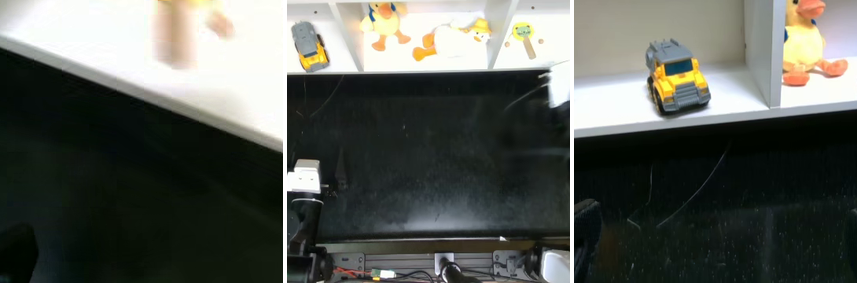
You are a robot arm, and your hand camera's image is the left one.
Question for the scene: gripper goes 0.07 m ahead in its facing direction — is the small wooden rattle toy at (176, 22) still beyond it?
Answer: Yes.
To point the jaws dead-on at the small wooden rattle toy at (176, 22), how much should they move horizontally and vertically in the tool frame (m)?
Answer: 0.001 right, 0.057 up
